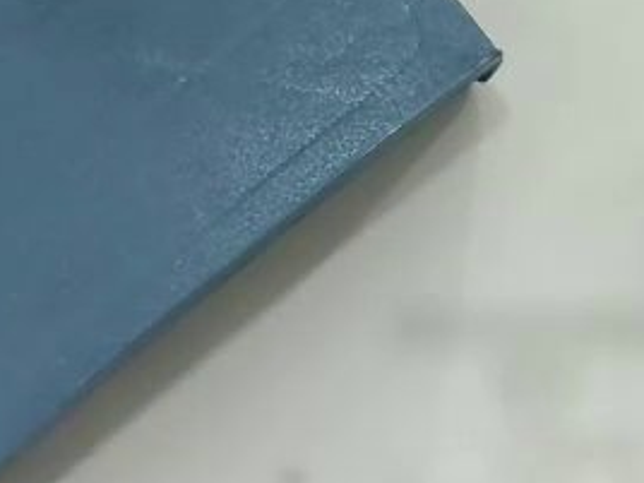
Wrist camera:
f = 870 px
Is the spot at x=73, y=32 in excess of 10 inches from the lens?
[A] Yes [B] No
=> [B]
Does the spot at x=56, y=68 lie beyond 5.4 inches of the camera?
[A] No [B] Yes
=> [B]
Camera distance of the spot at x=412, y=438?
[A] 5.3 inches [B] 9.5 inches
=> [B]
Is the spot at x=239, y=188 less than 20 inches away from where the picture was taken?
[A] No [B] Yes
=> [B]
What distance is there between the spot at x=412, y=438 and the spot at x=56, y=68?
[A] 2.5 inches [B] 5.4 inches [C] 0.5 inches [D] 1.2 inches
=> [B]
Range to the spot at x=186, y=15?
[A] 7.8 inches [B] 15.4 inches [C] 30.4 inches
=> [A]
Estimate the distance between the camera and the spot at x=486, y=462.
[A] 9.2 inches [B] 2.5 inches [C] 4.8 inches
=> [A]
